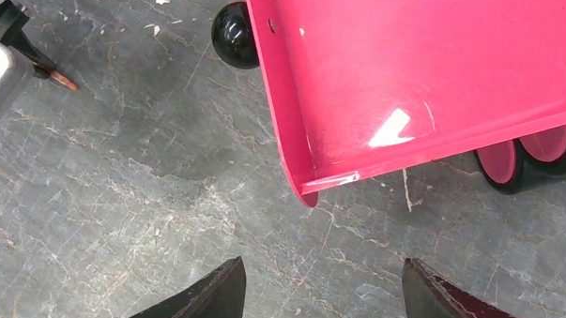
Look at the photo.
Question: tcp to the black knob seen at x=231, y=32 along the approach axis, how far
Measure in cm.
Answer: 10.7 cm

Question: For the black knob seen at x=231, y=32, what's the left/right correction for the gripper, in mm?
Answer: left: 44 mm

